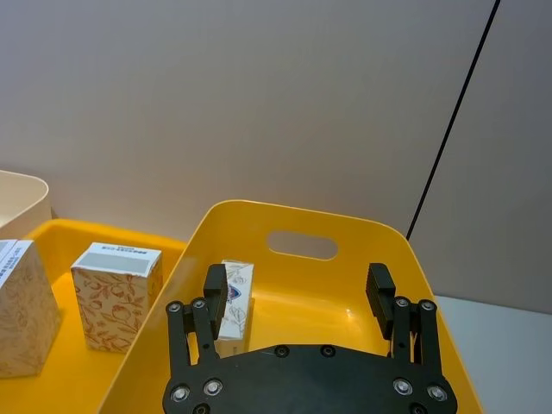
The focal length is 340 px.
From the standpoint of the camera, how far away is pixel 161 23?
330mm

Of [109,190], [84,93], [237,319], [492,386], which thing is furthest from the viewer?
[109,190]

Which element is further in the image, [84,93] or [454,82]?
[84,93]

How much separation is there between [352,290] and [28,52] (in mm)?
442

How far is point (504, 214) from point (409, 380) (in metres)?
0.36

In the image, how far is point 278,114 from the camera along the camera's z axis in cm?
36.1

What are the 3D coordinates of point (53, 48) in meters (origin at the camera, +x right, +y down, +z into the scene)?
(-0.237, -0.167, 0.355)

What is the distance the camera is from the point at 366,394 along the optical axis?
0.10 meters

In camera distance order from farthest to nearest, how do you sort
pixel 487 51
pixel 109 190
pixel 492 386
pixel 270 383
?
1. pixel 109 190
2. pixel 492 386
3. pixel 487 51
4. pixel 270 383

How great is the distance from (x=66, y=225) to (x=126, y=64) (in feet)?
0.60

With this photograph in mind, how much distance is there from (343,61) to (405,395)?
301 mm

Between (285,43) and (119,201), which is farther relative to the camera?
(119,201)

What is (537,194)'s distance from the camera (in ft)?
1.21

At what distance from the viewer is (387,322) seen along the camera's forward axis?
0.14 metres

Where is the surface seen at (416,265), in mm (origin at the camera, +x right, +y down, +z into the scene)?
(126, 53, 306)

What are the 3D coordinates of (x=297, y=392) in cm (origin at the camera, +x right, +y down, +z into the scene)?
(0.6, 5.7, 10.4)

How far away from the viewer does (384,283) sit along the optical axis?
6.19 inches

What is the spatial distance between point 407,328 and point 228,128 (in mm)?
294

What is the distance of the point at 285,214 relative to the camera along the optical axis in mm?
362

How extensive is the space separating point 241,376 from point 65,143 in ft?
1.34

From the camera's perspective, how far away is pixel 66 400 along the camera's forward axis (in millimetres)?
274

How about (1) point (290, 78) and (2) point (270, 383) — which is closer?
(2) point (270, 383)

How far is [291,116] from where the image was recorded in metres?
0.36
